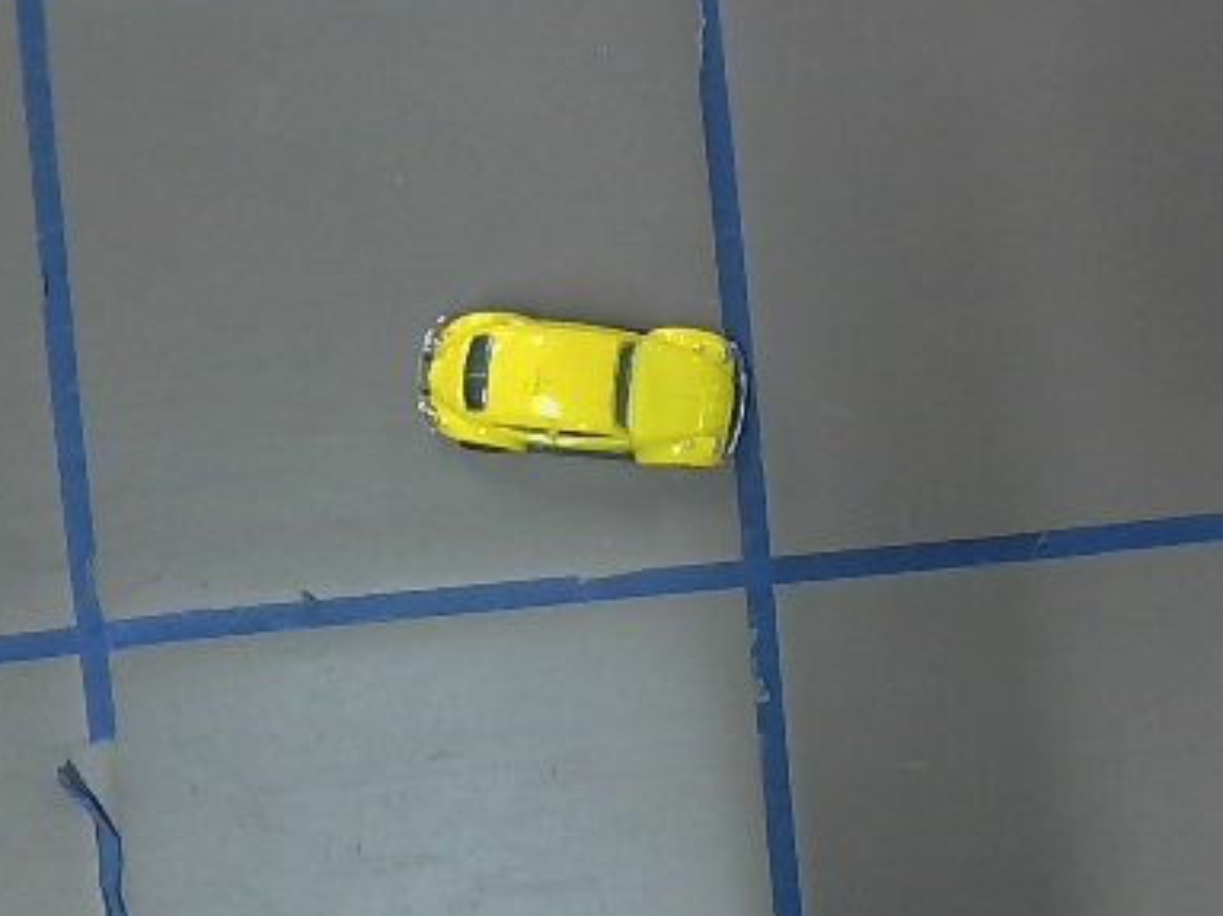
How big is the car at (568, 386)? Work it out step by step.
Actual size ≈ 11.0 cm
Edges: (423, 375), (741, 401)
Apparent size = √((741 − 423)² + (401 − 375)²) = 319 px
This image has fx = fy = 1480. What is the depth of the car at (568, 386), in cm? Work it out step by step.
Distance = focal length × actual size ÷ apparent size = 1480 × 11.0 ÷ 319 = 51.0 cm
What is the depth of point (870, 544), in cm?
52.8
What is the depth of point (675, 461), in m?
0.51
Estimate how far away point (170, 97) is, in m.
0.53
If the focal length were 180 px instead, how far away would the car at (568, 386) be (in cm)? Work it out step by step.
Distance = focal length × actual size ÷ apparent size = 180 × 11.0 ÷ 319 = 6.2 cm
